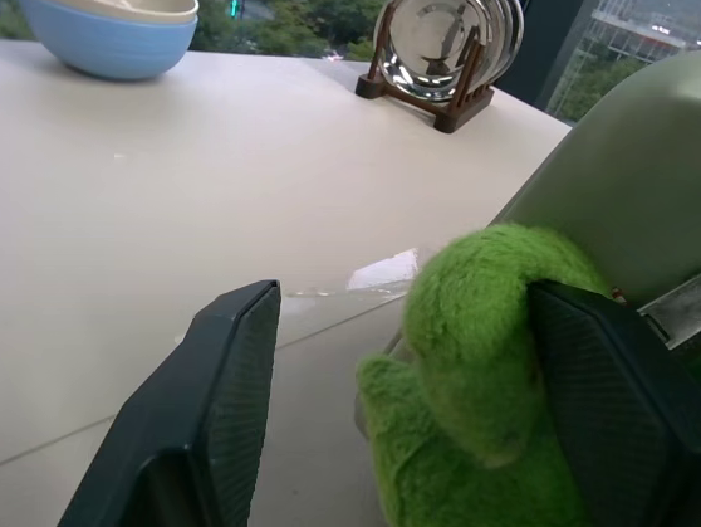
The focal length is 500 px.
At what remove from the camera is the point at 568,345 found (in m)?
0.084

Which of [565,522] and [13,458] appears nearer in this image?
[565,522]

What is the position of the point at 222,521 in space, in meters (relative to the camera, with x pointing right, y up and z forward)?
(-0.017, -0.034, 0.065)

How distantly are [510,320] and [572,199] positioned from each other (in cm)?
2.8

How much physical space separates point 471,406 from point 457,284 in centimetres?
2.2

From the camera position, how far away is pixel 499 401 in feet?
0.284

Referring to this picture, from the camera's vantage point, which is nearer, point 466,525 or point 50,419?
point 466,525

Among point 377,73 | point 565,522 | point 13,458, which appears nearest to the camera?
point 565,522

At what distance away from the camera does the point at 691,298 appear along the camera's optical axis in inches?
3.27

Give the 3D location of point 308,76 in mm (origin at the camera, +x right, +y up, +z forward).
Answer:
(-48, 215, 565)

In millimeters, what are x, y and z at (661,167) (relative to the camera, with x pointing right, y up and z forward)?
(55, 17, 86)

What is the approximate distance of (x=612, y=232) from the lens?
92 millimetres

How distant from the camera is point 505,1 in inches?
19.28

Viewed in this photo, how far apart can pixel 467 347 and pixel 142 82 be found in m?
0.419

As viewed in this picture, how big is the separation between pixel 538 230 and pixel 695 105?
3.4 cm

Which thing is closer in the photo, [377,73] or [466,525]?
[466,525]

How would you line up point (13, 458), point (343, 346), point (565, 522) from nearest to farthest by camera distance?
point (565, 522), point (13, 458), point (343, 346)

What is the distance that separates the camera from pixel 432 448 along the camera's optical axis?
96 mm

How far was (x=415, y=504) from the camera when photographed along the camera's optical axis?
0.310ft

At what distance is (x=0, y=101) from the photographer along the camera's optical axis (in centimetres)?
33.1

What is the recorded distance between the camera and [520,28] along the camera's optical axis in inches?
19.81

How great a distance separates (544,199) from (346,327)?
15.7 cm

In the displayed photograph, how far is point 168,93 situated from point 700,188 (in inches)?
16.28
